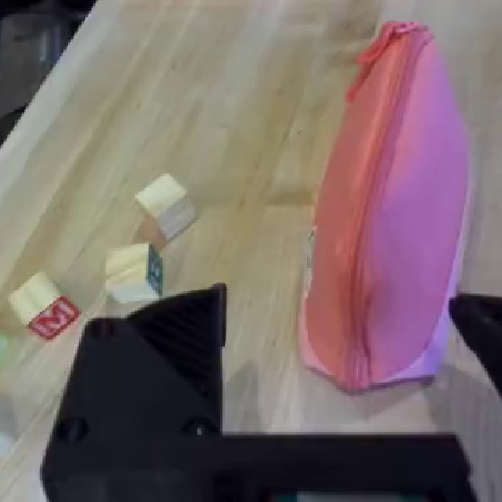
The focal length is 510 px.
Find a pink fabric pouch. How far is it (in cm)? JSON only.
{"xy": [389, 215], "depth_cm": 24.1}
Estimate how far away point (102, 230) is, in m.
0.40
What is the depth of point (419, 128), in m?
0.28
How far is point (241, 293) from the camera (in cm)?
34.1
